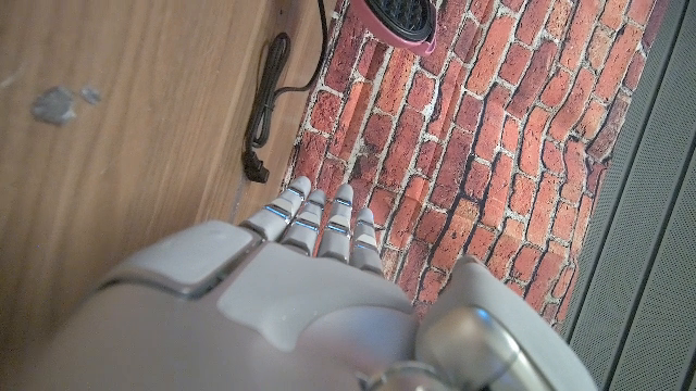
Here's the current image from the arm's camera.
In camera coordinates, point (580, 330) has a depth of 1.22 meters.
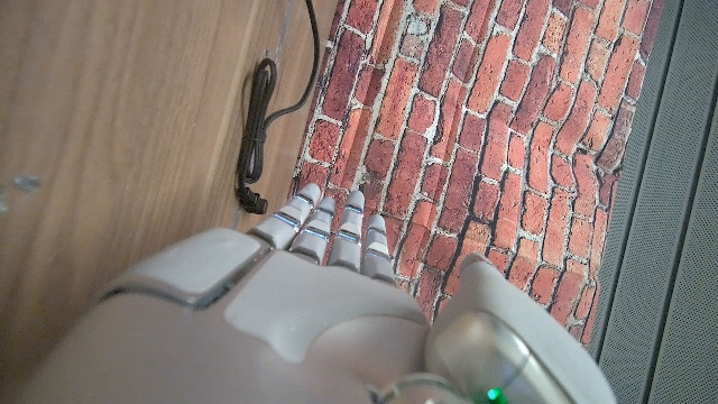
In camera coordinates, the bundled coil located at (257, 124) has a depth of 0.26 meters.
